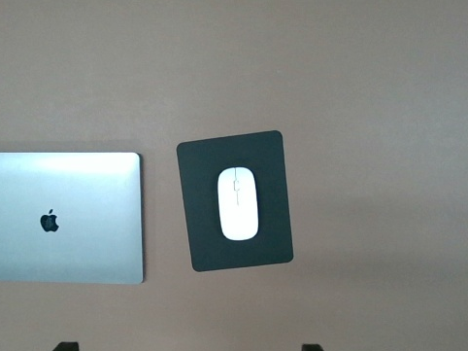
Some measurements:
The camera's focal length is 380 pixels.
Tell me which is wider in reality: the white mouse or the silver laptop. the silver laptop
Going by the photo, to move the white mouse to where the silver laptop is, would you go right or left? left
